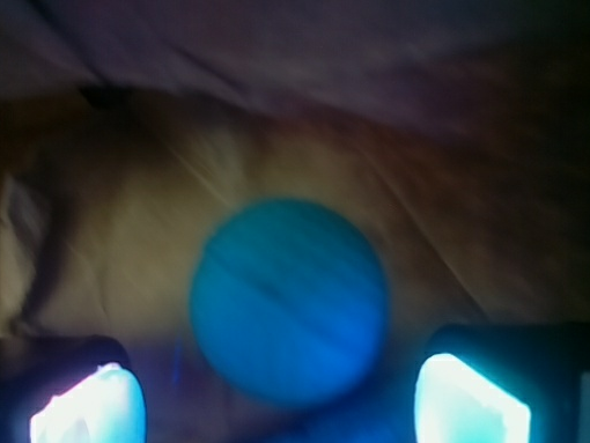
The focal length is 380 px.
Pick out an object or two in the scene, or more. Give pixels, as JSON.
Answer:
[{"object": "blue ball", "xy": [288, 297]}]

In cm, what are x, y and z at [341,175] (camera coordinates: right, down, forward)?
(1.2, -1.2, 10.3)

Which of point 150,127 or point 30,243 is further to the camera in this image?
point 150,127

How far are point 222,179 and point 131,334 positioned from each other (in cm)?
4.3

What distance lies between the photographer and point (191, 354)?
0.283 feet

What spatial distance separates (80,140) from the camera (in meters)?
0.09

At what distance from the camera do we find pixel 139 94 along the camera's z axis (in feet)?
0.32

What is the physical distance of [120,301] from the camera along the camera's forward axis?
0.281ft

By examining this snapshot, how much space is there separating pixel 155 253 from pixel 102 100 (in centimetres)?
4.3

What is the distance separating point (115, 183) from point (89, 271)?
0.073ft

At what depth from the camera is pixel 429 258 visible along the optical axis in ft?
0.34

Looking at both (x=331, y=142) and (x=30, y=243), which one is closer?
(x=30, y=243)

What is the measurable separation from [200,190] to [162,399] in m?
0.05

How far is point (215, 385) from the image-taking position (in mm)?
86

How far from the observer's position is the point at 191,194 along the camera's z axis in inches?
3.73

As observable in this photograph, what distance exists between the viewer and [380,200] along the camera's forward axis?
0.10 metres

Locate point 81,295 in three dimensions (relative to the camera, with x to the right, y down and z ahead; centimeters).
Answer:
(-4.9, 1.7, 8.4)
